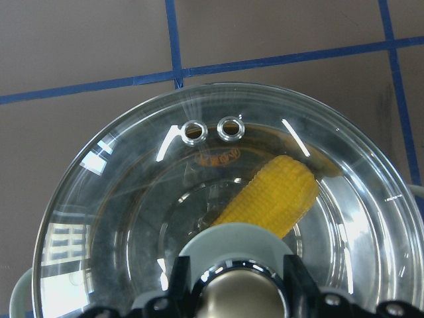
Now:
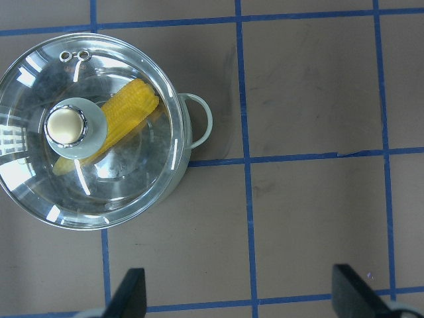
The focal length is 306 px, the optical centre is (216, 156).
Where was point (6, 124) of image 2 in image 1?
[80, 271]
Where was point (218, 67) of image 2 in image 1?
[370, 117]
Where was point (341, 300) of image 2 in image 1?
on the gripper
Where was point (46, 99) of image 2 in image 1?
[134, 205]
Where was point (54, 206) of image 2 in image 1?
out of view
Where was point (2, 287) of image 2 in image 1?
out of view
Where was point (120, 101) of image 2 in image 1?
[267, 201]
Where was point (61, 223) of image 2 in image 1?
out of view
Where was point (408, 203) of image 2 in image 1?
out of view
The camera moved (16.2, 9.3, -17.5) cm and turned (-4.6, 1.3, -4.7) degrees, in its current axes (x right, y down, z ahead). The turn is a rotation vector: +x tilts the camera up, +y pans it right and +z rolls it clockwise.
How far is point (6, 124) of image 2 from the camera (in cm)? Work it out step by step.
Same point in image 1: (80, 271)
Lens distortion: small
With the camera's turn undone = (80, 271) rotated by (4.6, -1.3, 4.7) degrees = (67, 233)
Disparity in y = 233 - 124 = 109 px
Pixels from centre = 233 - 156 = 77 px
Depth = (focal length · move down - pixels from centre · move ahead) / disparity = (306 · 9.3 - 77 · (-17.5)) / 109 = (2845.8 - (-1347.5)) / 109 = 4193.3 / 109 = 38.5 cm
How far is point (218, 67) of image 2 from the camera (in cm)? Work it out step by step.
Same point in image 1: (370, 117)
Lens distortion: small
With the camera's turn undone = (370, 117) rotated by (4.6, -1.3, 4.7) degrees = (367, 105)
Disparity in x = 367 - 218 = 149 px
Pixels from centre = 367 - 216 = 151 px
Depth = (focal length · move right - pixels from centre · move ahead) / disparity = (306 · 16.2 - 151 · (-17.5)) / 149 = (4957.2 - (-2642.5)) / 149 = 7599.7 / 149 = 51.0 cm
